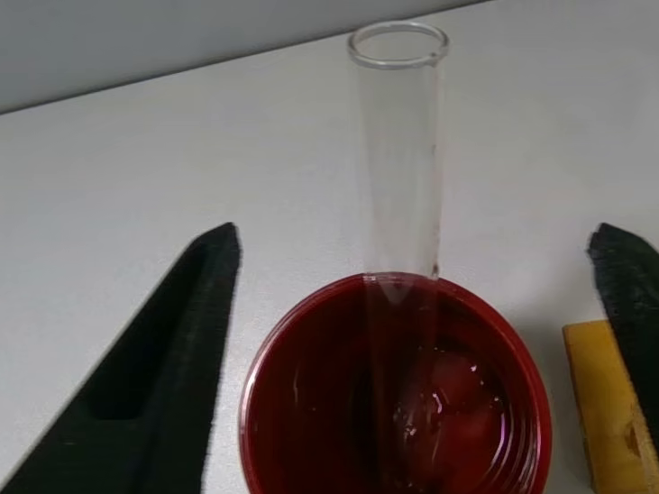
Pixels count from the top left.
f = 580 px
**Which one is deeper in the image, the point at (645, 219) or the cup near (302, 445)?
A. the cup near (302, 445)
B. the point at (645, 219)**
B

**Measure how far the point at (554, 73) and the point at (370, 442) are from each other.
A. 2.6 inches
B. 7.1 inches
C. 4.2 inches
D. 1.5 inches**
B

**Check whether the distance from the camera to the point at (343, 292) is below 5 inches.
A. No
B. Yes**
A

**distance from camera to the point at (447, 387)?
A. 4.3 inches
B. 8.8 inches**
B

